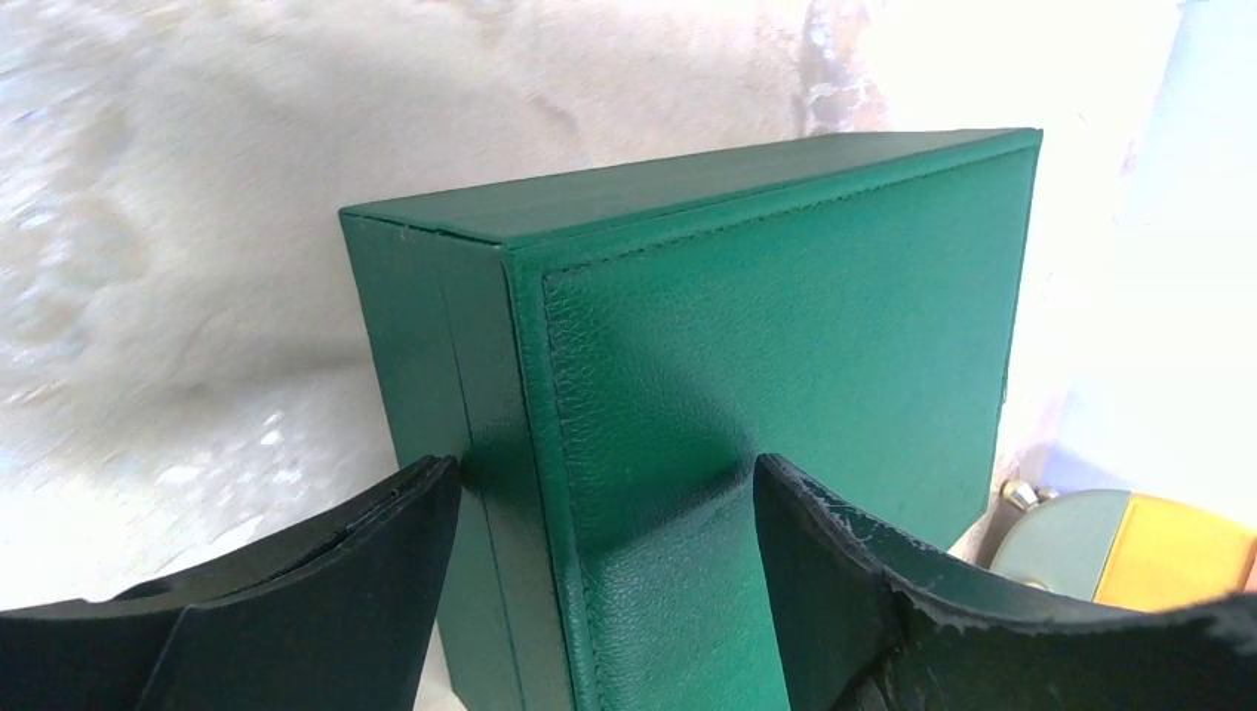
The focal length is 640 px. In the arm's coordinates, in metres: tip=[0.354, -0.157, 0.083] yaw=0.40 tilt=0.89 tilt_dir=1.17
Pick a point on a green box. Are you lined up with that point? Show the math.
Green box: at (666, 317)
Spot straight below the gripper: (604, 469)
Offset right in the picture: about 0.003 m
Offset up in the picture: about 0.038 m
Picture right, in the arm's axes = (cos(yaw), sin(yaw)) = (cos(0.40), sin(0.40)) = (0.921, 0.389)
Picture up, in the arm's axes = (-sin(yaw), cos(yaw)) = (-0.389, 0.921)
Move = offset right * picture right + offset up * picture up = 0.003 * (0.921, 0.389) + 0.038 * (-0.389, 0.921) = (-0.012, 0.036) m
Goal = tip + move = (0.354, -0.157) + (-0.012, 0.036) = (0.342, -0.121) m
Length of the move = sqrt((-0.012)^2 + 0.036^2) = 0.038 m
Lined up (within 0.02 m)? 0.038 >= 0.02, so no
